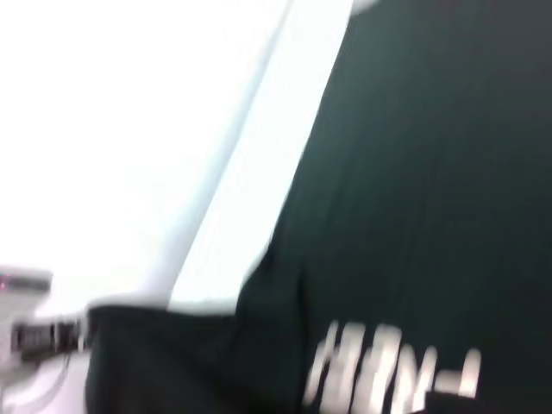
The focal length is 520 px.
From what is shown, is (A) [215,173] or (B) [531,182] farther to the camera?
(A) [215,173]

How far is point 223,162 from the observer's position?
0.989m

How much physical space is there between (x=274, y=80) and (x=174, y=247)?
1.149ft

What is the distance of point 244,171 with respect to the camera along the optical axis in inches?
33.61

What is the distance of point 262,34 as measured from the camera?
1016 millimetres

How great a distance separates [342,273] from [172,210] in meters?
0.509

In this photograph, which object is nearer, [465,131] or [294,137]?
[465,131]

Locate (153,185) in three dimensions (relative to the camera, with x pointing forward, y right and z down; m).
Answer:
(0.926, -0.227, -0.042)

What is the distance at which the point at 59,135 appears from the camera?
2.767ft

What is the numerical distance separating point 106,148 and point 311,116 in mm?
370

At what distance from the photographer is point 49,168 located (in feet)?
2.750

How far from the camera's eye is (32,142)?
2.699ft

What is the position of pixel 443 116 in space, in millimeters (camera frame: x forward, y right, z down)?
(492, 152, -87)

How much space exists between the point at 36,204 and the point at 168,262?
0.239 m

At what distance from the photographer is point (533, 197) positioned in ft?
1.220

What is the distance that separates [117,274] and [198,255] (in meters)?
0.161

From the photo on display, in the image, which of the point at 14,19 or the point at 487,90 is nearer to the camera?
the point at 487,90

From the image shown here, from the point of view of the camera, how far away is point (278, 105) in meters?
0.857

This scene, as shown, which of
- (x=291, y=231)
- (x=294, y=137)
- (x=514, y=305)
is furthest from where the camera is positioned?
(x=294, y=137)

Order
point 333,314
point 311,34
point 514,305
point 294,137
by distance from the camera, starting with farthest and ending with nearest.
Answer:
1. point 311,34
2. point 294,137
3. point 333,314
4. point 514,305

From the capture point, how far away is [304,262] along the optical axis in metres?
0.573

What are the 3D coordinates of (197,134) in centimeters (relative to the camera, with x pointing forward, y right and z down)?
(96.2, -15.5, -13.6)

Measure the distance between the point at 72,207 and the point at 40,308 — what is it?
16.8cm
